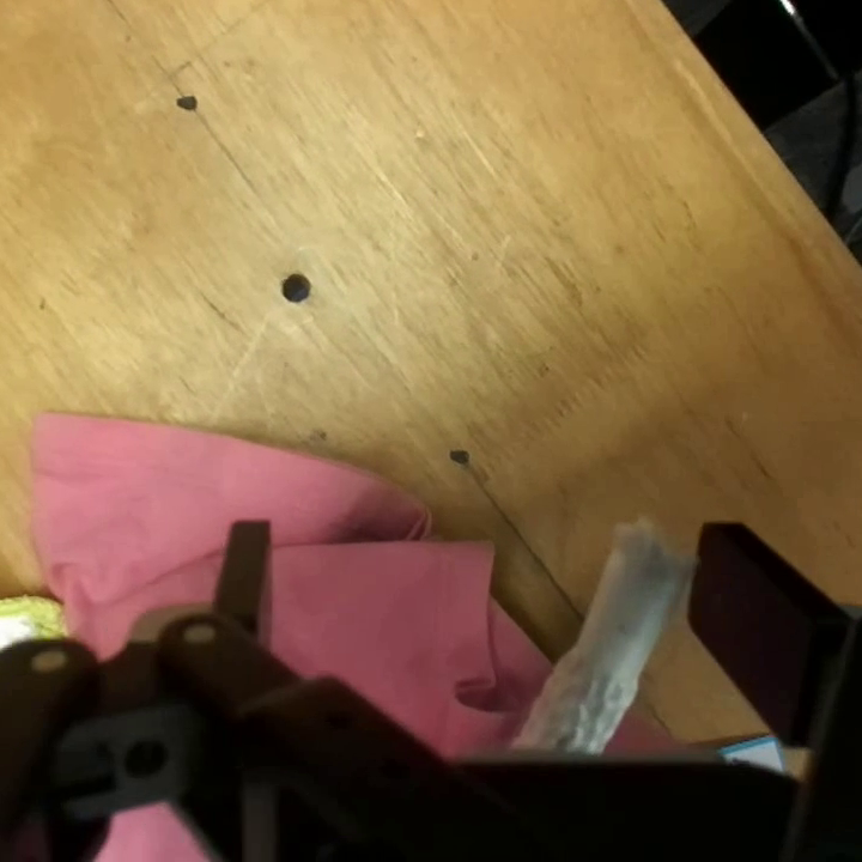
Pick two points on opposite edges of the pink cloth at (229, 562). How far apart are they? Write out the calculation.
Physical size ≈ 17.0 cm
Endpoints: (33, 505), (539, 652)
Apparent size = √((539 − 33)² + (652 − 505)²) = 527 px
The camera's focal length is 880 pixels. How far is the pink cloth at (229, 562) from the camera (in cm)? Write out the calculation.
Depth = focal length × physical size / apparent size = 880 × 17.0 / 527 = 28.4 cm
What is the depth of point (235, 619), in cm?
12.4
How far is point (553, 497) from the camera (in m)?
0.292
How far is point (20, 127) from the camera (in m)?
0.291
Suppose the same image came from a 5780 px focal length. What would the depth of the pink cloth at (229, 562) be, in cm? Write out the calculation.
Depth = focal length × physical size / apparent size = 5780 × 17.0 / 527 = 186.5 cm
